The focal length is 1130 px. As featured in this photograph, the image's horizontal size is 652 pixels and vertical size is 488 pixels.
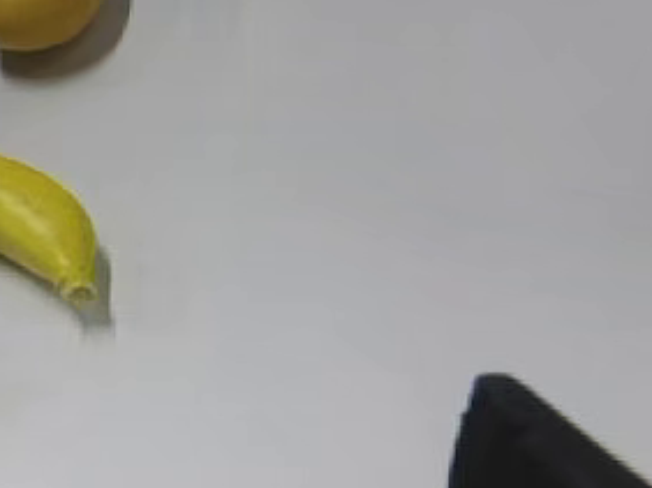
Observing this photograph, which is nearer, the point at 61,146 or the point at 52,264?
the point at 52,264

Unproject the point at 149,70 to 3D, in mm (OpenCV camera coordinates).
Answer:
(-75, -74, 478)

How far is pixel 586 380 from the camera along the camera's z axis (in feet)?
1.279

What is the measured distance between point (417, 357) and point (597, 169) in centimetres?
11.2

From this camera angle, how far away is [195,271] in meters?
0.411

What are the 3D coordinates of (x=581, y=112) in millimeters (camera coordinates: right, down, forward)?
(100, -52, 468)

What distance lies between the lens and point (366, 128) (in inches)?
18.07

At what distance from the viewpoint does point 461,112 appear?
466 mm

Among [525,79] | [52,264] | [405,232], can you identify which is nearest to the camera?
[52,264]

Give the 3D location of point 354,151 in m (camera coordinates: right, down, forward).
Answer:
(0.011, -0.036, 0.451)

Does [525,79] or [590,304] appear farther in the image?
[525,79]

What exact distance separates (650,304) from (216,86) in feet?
0.621

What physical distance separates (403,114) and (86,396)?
175mm

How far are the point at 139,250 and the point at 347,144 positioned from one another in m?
0.096

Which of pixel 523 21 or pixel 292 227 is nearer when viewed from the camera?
pixel 292 227

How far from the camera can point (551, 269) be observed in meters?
0.418

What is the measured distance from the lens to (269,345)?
393 mm

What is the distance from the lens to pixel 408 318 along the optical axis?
0.402m

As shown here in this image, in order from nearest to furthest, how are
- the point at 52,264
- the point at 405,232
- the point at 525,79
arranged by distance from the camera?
the point at 52,264 → the point at 405,232 → the point at 525,79

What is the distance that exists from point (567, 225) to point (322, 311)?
0.320 feet

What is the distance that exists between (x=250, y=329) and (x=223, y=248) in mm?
38

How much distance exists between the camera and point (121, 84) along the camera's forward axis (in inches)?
18.57

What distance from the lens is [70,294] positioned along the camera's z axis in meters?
0.381
